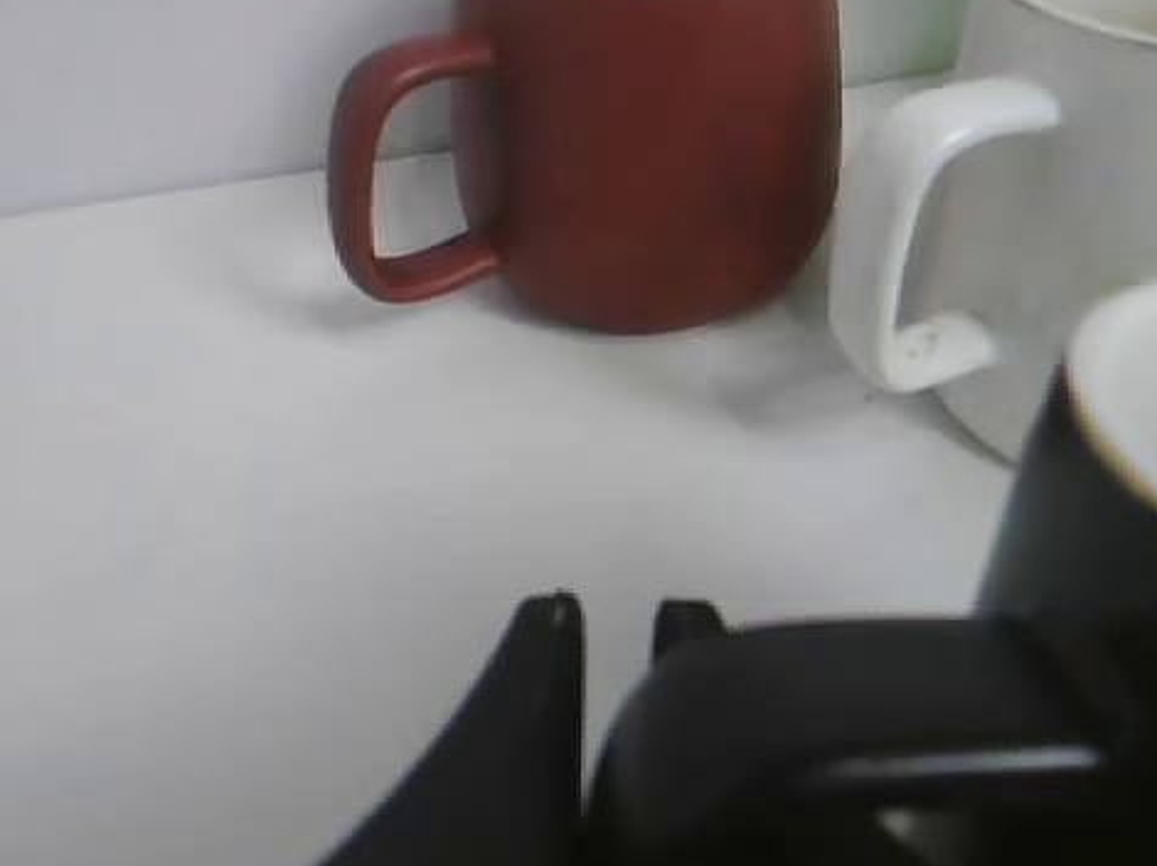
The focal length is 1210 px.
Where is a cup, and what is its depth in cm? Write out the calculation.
Location: (646, 119)
Endpoints: (340, 93), (838, 93)
Span in the image = 838 - 340 = 498 px
Physical span ≈ 10.3 cm
Distance = focal length * physical span / span in the image = 1210 * 10.3 / 498 = 25.0 cm
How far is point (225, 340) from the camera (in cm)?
27.4
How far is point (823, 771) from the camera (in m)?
0.070
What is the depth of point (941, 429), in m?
0.239
